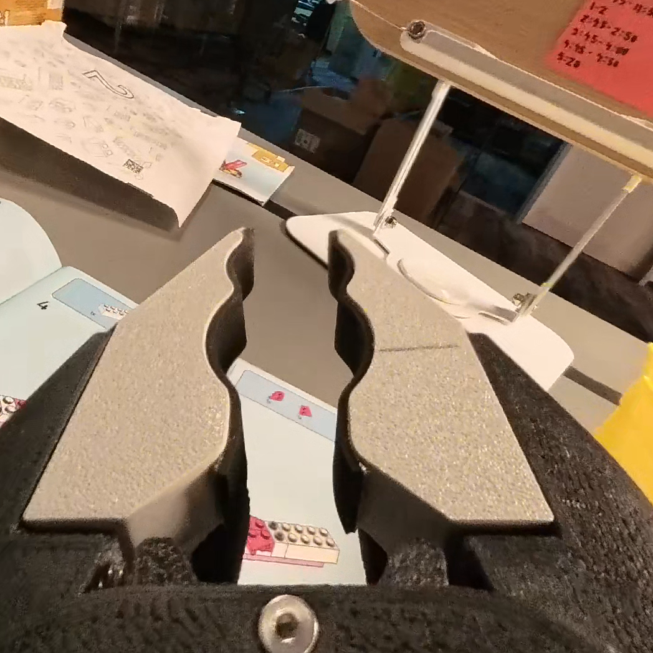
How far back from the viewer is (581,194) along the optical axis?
12.027ft

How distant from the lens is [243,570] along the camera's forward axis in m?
0.172

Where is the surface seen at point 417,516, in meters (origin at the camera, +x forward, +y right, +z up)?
(0.069, 0.011, -0.024)

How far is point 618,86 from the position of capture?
1.013 ft

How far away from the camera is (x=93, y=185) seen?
32.2 cm

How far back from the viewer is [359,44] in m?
4.690

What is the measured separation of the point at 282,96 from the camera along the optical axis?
13.047ft

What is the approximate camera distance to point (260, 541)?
0.183m

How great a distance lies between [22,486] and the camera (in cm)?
6.8

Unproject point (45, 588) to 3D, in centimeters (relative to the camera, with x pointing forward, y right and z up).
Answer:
(5.8, -3.2, -2.9)

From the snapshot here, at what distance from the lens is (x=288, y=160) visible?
535 mm

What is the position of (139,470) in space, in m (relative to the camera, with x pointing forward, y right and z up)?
(0.071, -0.027, -0.019)
